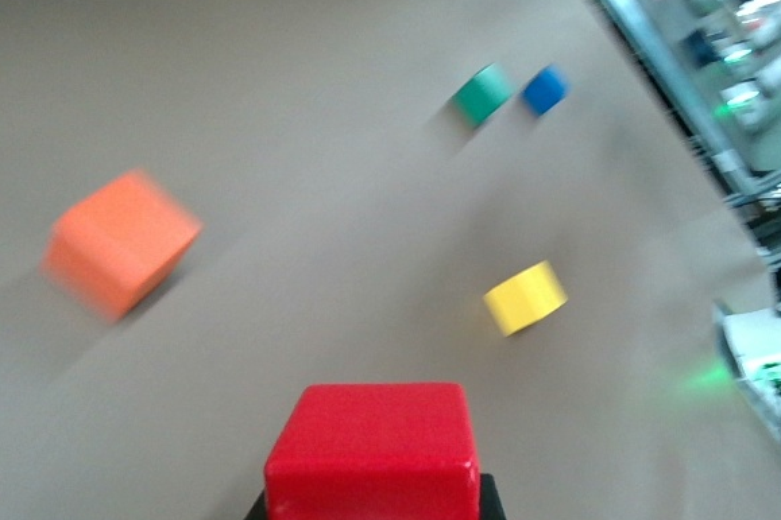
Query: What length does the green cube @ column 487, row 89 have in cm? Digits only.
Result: 7.0
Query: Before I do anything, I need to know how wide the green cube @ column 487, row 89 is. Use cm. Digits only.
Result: 4.8
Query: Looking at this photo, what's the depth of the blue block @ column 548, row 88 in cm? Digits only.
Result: 80.0
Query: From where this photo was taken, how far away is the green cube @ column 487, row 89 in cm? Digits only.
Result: 63.9
